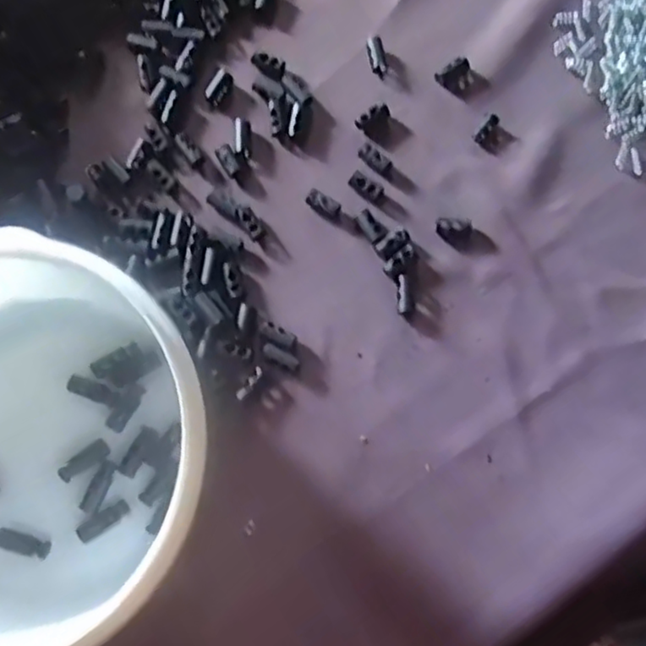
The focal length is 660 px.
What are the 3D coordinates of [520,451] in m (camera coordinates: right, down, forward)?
(0.095, 0.062, 0.315)

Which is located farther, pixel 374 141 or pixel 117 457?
pixel 374 141

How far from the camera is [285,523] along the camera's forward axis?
30.8 centimetres

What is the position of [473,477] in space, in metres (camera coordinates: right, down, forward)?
(0.072, 0.074, 0.313)

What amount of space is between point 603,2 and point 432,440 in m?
0.260

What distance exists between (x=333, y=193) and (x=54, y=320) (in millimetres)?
154

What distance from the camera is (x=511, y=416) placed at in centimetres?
31.8

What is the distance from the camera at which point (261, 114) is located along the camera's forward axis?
359 millimetres

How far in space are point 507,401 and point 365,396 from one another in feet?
0.227

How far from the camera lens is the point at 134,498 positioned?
1.003ft

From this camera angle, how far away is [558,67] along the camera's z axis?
359 mm

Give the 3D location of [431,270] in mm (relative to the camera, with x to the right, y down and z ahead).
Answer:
(55, -27, 334)

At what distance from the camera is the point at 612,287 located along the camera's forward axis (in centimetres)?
33.1

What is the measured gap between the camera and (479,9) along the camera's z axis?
0.367 metres

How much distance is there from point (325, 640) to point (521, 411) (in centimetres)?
14.1

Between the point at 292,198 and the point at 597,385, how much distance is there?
0.180 m

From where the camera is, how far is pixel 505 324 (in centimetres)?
32.8

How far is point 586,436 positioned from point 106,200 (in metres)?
0.271

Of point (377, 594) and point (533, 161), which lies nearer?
point (377, 594)

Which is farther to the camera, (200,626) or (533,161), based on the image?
(533,161)

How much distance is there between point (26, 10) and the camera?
346mm
